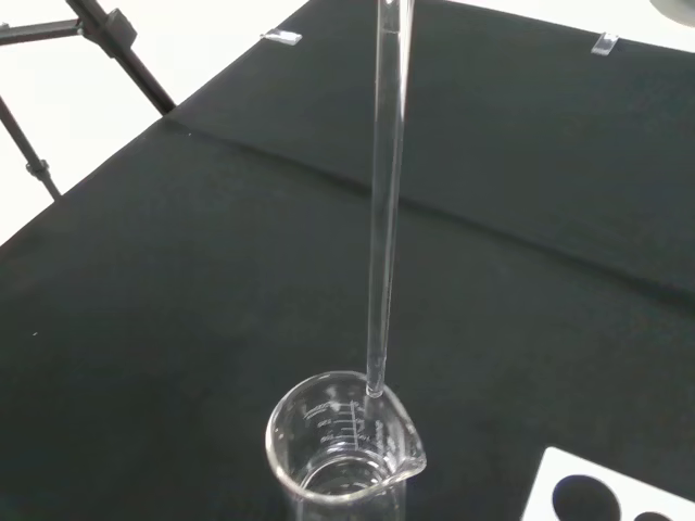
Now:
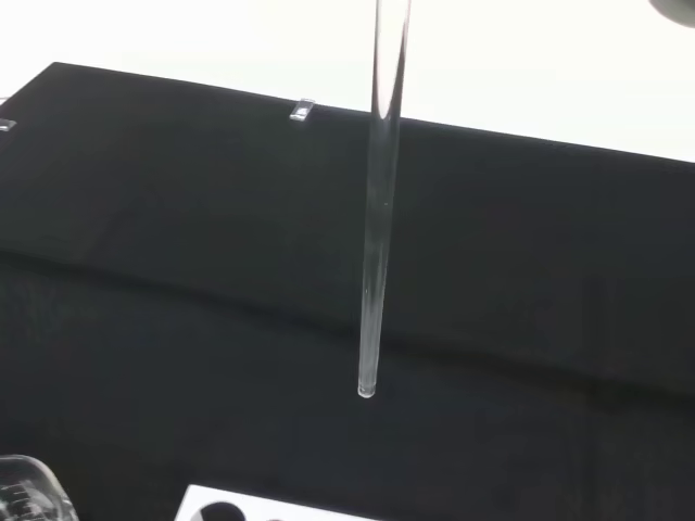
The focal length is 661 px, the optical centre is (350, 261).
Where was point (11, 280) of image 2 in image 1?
[306, 194]
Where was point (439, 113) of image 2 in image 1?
out of view
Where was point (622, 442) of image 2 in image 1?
out of view
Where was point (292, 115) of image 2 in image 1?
[594, 49]
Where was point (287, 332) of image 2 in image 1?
[603, 289]
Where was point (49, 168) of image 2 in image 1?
[337, 88]
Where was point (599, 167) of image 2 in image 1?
out of view
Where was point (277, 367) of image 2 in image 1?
[593, 326]
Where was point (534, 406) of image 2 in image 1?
out of view
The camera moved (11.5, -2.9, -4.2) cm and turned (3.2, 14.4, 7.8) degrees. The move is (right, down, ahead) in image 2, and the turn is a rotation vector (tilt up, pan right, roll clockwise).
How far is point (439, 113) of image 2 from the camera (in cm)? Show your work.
Match in image 1: out of view, so can't triangulate
Estimated depth ≈ 82.7 cm
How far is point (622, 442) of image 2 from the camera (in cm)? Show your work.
Match in image 1: out of view, so can't triangulate
Estimated depth ≈ 49.9 cm
